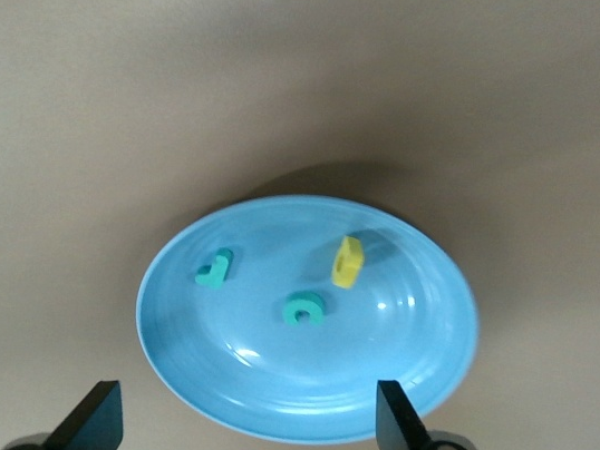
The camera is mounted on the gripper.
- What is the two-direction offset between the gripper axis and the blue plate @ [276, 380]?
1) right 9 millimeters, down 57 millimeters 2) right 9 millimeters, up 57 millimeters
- 1
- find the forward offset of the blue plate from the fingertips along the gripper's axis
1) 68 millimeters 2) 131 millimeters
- 2
